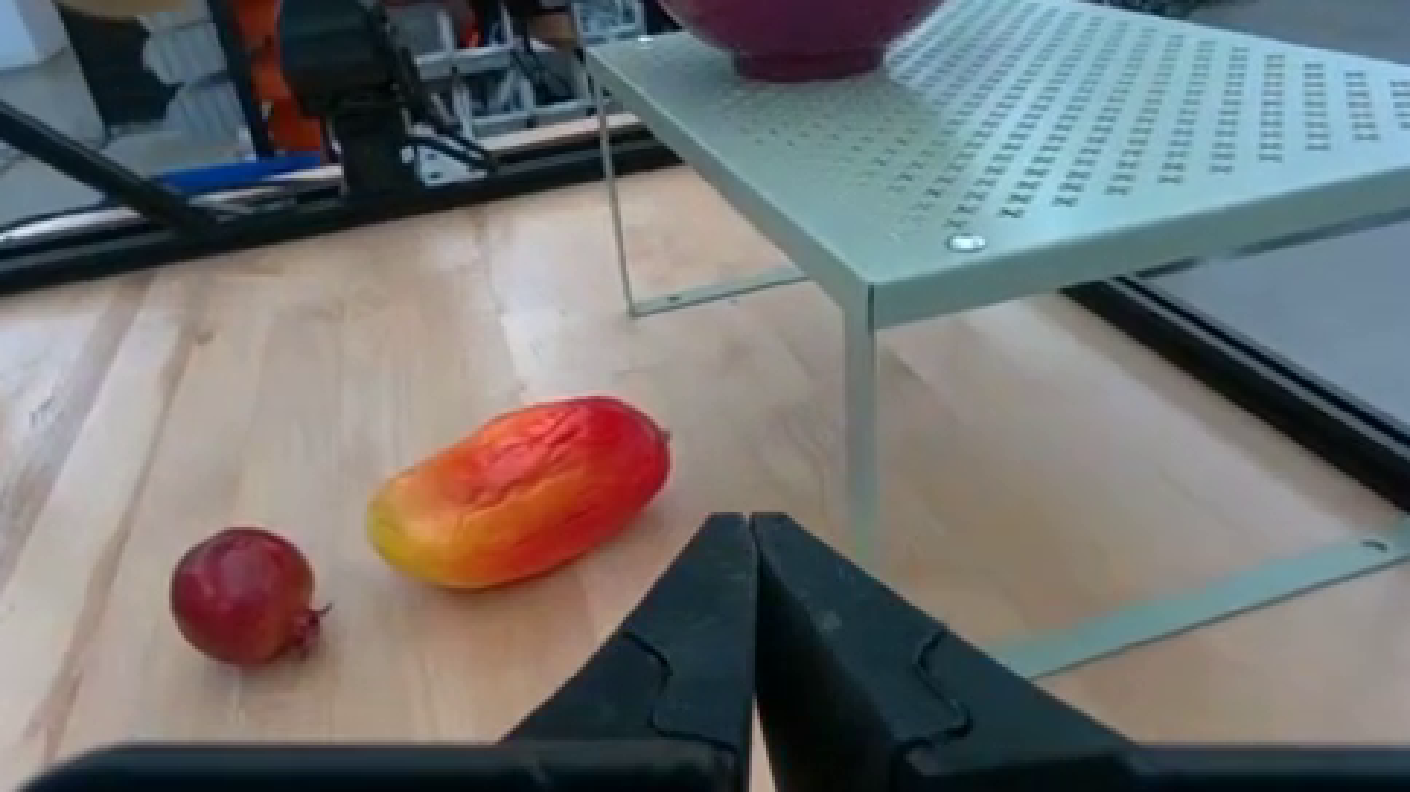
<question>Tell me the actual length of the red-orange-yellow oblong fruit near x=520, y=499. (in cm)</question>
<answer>11.5 centimeters</answer>
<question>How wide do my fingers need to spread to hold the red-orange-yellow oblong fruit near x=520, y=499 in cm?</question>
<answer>6.3 centimeters</answer>
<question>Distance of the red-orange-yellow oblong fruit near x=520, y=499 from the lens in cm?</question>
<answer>35.2 centimeters</answer>
